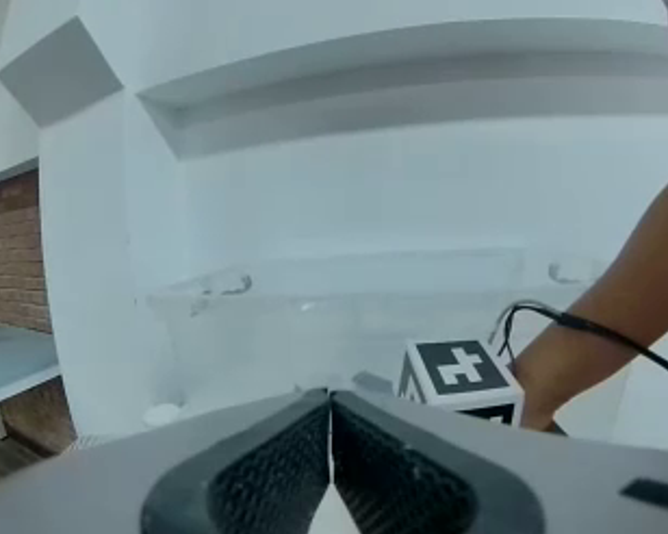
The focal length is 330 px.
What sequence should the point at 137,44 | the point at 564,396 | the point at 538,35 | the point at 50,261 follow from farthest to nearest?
the point at 50,261 > the point at 137,44 > the point at 538,35 > the point at 564,396

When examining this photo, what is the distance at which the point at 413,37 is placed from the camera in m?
0.504

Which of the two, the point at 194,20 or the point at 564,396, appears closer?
the point at 564,396

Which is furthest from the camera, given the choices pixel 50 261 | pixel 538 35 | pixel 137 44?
pixel 50 261

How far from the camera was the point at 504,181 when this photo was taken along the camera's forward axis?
1.885 feet

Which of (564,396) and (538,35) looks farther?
(538,35)

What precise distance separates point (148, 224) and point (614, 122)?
1.027 m

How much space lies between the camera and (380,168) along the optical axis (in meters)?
0.633

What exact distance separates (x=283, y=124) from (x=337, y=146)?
0.137 meters

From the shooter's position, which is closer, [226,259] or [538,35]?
[538,35]

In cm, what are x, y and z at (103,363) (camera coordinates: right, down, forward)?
(-59.3, 26.5, 74.3)

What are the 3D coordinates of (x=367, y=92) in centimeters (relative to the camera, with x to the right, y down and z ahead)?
(6.9, -35.3, 60.2)

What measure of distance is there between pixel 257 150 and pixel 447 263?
48.3cm

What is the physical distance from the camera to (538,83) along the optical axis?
50.4 centimetres

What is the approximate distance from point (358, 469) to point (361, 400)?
21 millimetres

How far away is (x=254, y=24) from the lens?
0.513m

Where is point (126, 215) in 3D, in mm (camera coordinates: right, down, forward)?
(-460, -104, 648)

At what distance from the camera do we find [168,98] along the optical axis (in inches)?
26.37

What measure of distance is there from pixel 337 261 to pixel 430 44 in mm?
473

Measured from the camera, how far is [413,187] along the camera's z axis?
62.6cm

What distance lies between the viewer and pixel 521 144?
1.788 feet

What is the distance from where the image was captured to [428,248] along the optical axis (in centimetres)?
64.2

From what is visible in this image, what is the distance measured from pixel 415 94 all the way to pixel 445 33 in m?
0.130
